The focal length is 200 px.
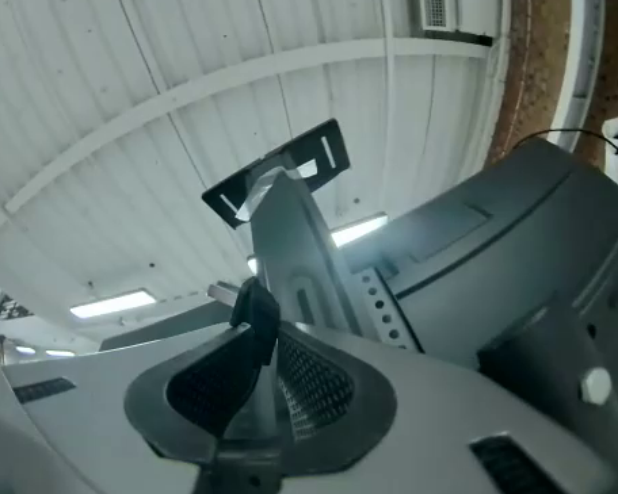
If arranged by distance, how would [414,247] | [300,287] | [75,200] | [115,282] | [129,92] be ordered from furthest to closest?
[115,282] → [75,200] → [129,92] → [414,247] → [300,287]

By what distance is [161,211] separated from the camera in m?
1.406

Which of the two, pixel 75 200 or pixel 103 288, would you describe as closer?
pixel 75 200

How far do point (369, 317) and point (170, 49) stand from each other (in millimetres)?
1495

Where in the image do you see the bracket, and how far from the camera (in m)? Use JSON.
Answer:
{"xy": [275, 186], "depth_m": 0.242}

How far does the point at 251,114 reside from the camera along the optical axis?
113.2 cm

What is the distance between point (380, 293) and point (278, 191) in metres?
0.159

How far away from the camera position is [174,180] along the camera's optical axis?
4.137ft

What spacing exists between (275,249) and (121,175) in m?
1.657

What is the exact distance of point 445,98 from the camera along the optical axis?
54.94 inches

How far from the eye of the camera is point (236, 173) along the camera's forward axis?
31.5 cm

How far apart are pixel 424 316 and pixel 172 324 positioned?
1.390 feet

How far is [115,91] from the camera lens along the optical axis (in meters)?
0.685

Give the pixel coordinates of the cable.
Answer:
(255, 313)

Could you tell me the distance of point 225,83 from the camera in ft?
2.781

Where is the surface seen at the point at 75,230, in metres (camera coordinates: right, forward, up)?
(-2.121, 1.157, 0.072)

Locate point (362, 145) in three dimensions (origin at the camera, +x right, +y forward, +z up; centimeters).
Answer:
(46.0, 156.0, 80.8)

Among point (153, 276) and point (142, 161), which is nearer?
point (142, 161)

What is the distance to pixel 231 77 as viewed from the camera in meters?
0.837
